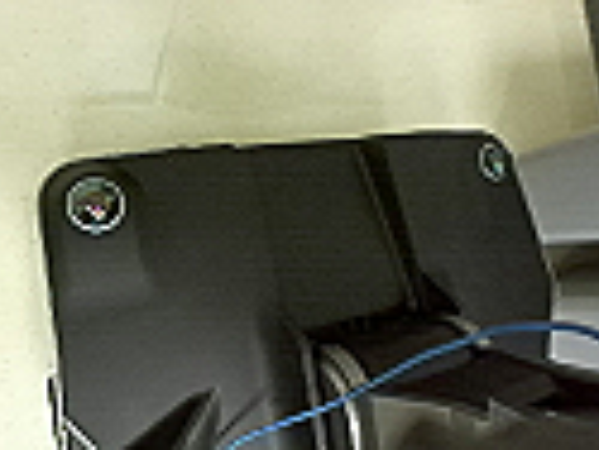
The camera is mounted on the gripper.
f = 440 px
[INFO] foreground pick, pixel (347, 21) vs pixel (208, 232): pixel (208, 232)
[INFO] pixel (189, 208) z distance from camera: 0.466 metres
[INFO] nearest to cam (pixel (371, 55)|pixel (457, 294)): pixel (457, 294)
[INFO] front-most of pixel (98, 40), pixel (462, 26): pixel (98, 40)
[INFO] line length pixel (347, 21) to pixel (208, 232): 0.686 metres
